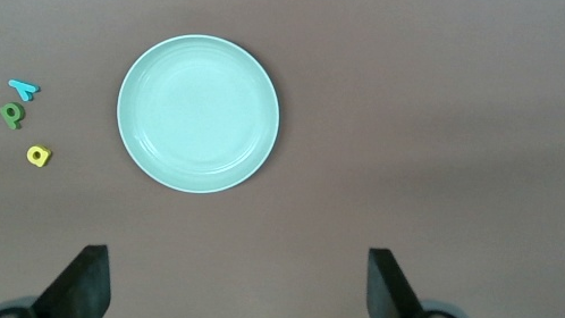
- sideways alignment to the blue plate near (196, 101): 3.2 in left
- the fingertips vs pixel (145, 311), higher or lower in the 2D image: higher
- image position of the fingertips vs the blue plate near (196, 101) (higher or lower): lower
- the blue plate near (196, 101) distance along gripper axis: 15.7 in
